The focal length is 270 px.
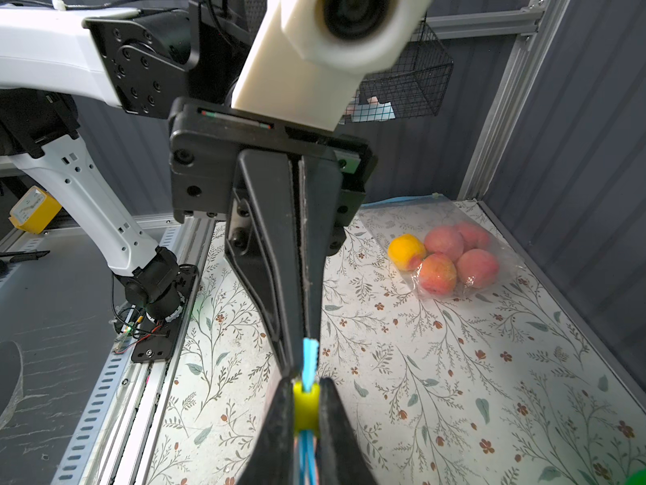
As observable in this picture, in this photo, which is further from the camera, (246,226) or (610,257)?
(610,257)

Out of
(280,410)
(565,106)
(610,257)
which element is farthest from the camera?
(565,106)

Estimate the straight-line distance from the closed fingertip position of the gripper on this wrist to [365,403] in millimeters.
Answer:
380

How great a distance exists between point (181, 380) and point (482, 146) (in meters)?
0.822

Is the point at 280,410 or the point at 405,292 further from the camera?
the point at 405,292

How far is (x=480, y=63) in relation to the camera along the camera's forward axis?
590mm

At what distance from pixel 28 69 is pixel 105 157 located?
0.549 m

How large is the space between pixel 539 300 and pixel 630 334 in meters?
0.115

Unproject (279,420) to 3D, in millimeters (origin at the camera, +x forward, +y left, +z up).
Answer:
(73, 12, -44)

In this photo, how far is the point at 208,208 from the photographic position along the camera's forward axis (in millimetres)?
126

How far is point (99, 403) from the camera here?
423 mm

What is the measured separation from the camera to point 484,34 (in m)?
0.538

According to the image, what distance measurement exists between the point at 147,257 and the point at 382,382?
429 mm

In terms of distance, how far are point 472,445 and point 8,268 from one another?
1.023 m

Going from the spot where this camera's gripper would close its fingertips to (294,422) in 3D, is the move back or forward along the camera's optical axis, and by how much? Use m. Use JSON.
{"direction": "back", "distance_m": 0.021}

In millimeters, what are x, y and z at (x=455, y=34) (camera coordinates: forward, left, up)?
(532, -254, 375)

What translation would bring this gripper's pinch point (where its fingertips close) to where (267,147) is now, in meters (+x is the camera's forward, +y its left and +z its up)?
(0.012, 0.018, 0.085)

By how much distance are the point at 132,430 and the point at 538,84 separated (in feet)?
3.081

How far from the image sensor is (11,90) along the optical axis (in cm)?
25.8

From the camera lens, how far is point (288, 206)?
0.331ft

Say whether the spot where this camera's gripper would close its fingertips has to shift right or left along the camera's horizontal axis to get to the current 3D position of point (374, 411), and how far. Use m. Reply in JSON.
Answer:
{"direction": "right", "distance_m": 0.081}

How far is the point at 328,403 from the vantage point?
7.9 cm

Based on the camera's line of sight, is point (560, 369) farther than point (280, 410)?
Yes

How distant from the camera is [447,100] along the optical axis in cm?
63.2

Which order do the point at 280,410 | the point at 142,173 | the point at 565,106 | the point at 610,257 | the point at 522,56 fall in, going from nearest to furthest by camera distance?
the point at 280,410 → the point at 610,257 → the point at 565,106 → the point at 522,56 → the point at 142,173

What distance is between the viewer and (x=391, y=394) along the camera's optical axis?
1.415 feet

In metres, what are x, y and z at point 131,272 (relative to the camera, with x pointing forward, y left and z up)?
(0.415, 0.306, -0.044)
